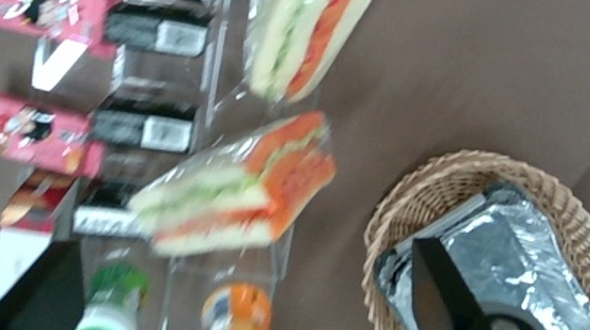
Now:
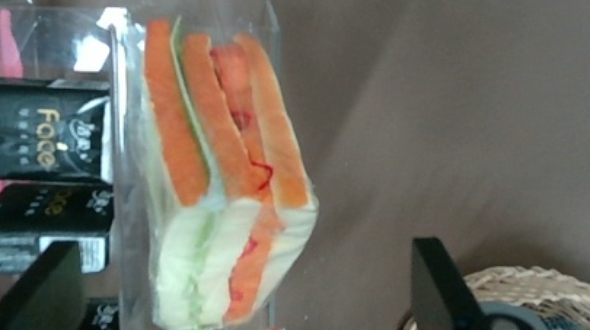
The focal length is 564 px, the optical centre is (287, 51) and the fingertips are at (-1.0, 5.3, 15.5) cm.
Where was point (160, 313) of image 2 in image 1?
[258, 56]
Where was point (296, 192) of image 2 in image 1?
out of view
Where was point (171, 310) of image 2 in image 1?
[266, 52]
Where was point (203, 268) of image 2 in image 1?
out of view
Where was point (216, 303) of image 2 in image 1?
[296, 54]
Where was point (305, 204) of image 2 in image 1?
out of view
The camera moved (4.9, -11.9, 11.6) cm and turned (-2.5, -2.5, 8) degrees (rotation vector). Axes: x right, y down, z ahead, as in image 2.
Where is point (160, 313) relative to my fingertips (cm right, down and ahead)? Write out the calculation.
Same point in image 1: (258, 56)
Lens distortion: small
With the camera's turn undone = (258, 56) rotated by (2.5, 2.5, -8) degrees = (282, 34)
Shift in y = 34 - 313 = -279 px
Pixels from centre = 34 - 51 = -17 px
Depth = (focal length × move down - pixels from centre × move ahead) / shift = (564 × (-11.9) - (-17) × 11.6) / (-279) = (-6711.6 - (-197.2)) / (-279) = -6514.4 / (-279) = 23.3 cm
Right of the camera ≈ -5.3 cm
Down from the camera ≈ 11.0 cm
From the fingertips = (right, down, depth) - fingertips = (-5.3, 11.0, 23.3) - (-1.0, 5.3, 15.5) = (-4.3, 5.7, 7.8) cm
Would closing now pinch that exact spot? no
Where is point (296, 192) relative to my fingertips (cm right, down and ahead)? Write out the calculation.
Same point in image 1: out of view, so can't triangulate
Estimated depth ≈ 16.5 cm
Right of the camera = (x - centre x) × depth / focal length = (296 - 287) × 16.5 / 564 = 0.3 cm
Down from the camera = (y - centre y) × depth / focal length = (192 - 51) × 16.5 / 564 = 4.1 cm
From the fingertips = (right, down, depth) - fingertips = (0.3, 4.1, 16.5) - (-1.0, 5.3, 15.5) = (1.3, -1.2, 1.0) cm
Would closing now pinch that exact spot? maybe
